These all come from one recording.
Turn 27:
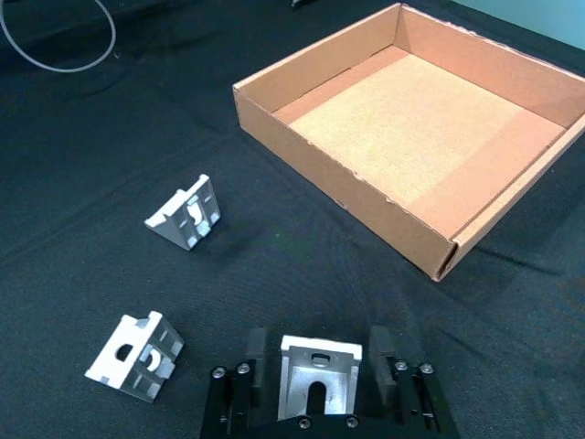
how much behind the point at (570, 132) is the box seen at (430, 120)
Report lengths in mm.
Approx. 69 millimetres

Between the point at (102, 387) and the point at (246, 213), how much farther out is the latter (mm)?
Approx. 64 millimetres

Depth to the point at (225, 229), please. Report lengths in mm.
Approx. 245 millimetres

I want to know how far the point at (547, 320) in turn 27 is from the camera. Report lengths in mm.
Approx. 203 millimetres

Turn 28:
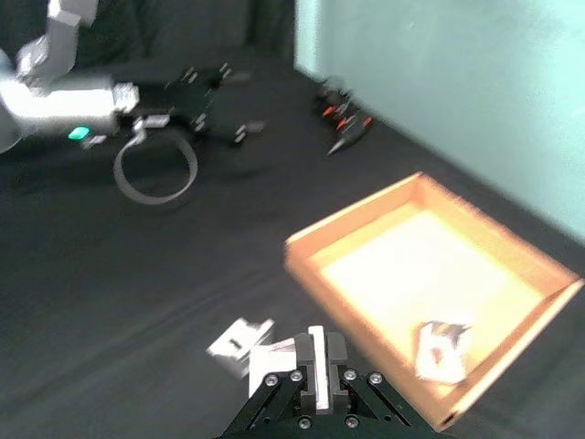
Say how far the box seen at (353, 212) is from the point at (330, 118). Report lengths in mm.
Approx. 243 millimetres

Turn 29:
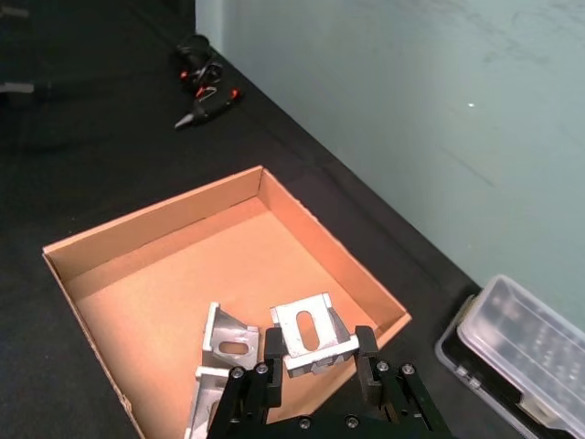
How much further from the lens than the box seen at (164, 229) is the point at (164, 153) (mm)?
Approx. 79 millimetres

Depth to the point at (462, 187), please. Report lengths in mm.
Approx. 639 millimetres

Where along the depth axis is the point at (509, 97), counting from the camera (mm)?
Approx. 529 millimetres

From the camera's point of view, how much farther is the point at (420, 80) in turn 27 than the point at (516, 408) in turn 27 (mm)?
Approx. 162 millimetres

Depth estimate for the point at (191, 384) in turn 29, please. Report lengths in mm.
Approx. 254 millimetres

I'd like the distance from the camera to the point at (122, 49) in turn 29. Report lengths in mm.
Approx. 521 millimetres

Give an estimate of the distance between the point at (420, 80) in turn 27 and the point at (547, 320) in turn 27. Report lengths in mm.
Approx. 235 millimetres

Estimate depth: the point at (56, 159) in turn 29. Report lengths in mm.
Approx. 361 millimetres

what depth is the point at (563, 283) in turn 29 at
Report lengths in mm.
Approx. 569 millimetres

